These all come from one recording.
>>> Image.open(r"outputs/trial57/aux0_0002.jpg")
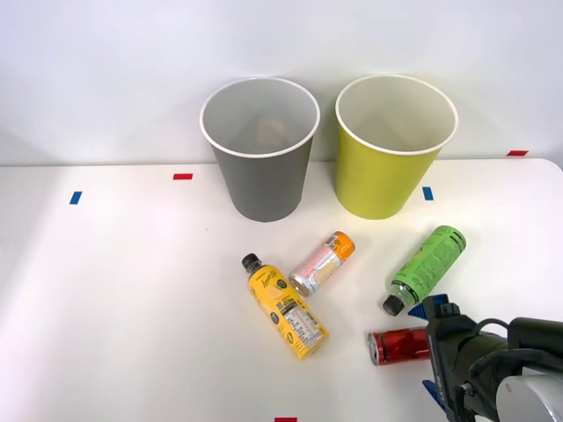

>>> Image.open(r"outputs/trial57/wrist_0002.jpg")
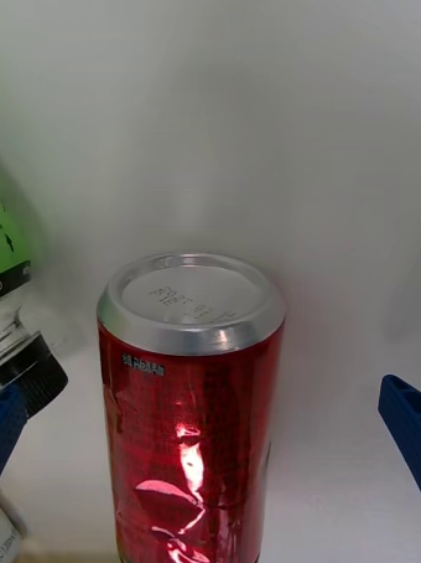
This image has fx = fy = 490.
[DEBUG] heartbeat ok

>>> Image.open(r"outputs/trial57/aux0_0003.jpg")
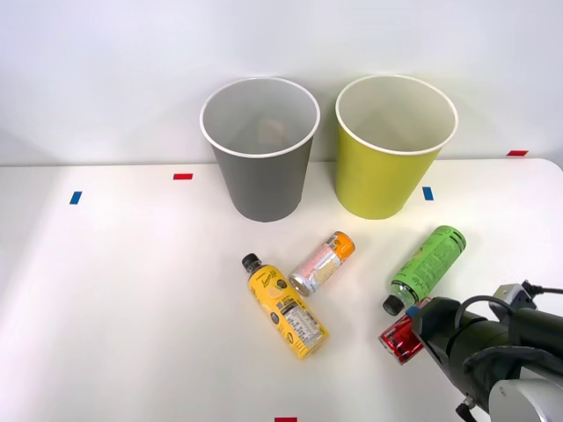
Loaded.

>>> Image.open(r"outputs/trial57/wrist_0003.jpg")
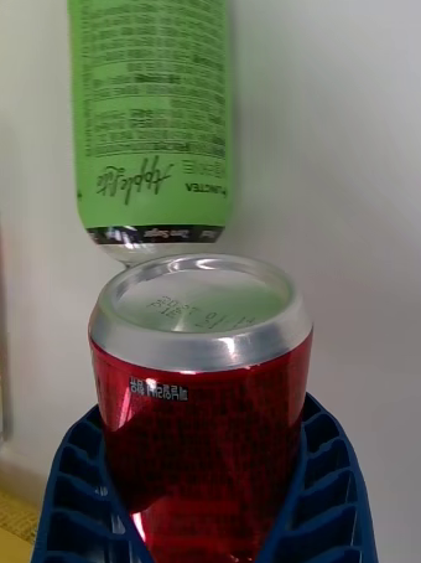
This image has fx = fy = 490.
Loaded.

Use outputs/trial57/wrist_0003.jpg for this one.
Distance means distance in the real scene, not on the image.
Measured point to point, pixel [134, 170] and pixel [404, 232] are 4 inches apart.
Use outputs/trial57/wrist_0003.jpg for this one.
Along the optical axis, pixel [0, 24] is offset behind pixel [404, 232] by 3 inches.
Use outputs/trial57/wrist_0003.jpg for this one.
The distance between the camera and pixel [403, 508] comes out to 8 inches.
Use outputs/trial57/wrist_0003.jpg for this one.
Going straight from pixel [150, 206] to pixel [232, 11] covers 4 inches.
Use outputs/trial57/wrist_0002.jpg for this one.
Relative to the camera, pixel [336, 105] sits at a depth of 5 inches.
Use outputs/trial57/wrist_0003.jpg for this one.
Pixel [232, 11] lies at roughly 8 inches from the camera.
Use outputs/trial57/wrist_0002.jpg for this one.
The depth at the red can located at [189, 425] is 5 inches.
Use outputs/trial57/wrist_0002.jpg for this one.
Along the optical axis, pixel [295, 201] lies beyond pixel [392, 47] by 1 inch.
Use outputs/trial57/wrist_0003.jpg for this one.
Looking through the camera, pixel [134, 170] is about 6 inches away.
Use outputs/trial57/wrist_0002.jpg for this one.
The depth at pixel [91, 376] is 8 inches.
